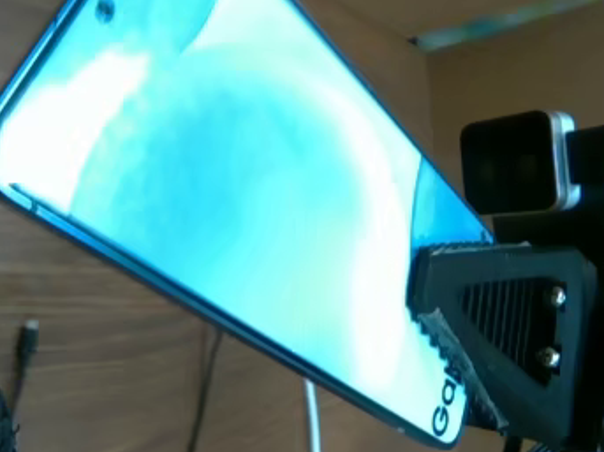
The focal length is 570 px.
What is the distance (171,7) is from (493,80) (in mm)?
980

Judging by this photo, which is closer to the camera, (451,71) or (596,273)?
(596,273)

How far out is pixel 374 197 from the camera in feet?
0.510

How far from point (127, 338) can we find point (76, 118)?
449mm

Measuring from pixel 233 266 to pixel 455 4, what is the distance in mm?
882

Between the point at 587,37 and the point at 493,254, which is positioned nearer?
the point at 493,254

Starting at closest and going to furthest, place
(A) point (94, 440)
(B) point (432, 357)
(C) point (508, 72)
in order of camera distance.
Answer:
(B) point (432, 357)
(A) point (94, 440)
(C) point (508, 72)

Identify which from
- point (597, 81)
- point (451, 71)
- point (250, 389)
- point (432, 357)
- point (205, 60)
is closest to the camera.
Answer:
point (205, 60)

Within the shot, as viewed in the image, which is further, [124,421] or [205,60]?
[124,421]

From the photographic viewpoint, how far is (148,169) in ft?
0.358

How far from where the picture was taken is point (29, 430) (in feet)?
1.443

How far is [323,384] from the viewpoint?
14.2 cm

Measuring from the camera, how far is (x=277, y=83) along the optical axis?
0.132 metres

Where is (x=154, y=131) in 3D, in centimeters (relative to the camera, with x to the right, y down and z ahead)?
(-2.9, -1.8, 11.0)

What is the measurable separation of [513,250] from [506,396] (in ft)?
0.151

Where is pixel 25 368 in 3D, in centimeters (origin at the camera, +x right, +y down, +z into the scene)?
(-21.5, 11.1, 44.1)

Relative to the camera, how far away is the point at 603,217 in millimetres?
228

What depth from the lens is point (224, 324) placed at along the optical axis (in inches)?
4.77

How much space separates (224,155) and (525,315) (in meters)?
0.120

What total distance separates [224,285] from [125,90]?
4.4 centimetres

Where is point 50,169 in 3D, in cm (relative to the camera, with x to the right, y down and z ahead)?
(-4.2, -1.0, 9.6)

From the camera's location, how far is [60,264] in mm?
472

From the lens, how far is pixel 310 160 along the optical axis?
13.9 cm
